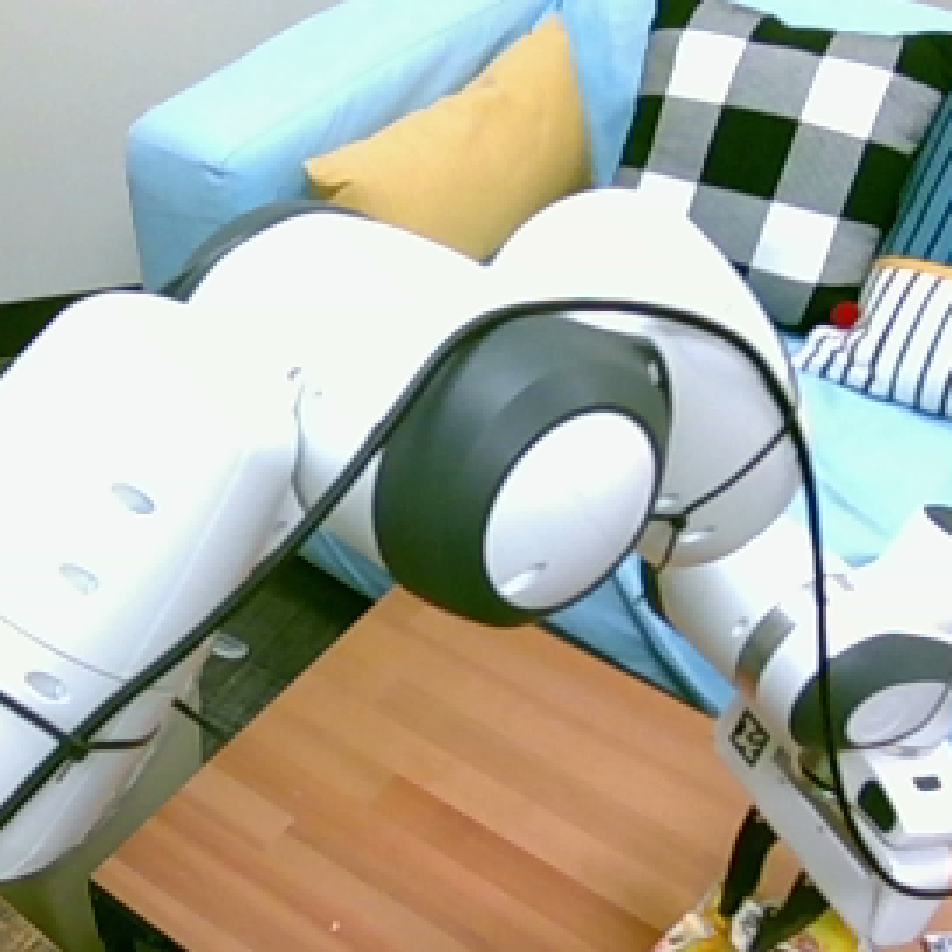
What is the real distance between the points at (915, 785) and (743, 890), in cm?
19.4
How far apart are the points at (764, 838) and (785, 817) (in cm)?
3.7
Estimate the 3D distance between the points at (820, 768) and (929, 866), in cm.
8.3
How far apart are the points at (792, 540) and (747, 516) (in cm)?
23.5
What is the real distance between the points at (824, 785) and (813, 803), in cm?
2.7
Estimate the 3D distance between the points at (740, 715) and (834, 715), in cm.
22.3
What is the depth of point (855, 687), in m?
0.731
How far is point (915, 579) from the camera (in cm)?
75.2
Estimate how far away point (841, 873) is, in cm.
86.9
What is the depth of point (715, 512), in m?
0.565
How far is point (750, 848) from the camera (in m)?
0.966
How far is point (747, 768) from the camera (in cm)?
95.6
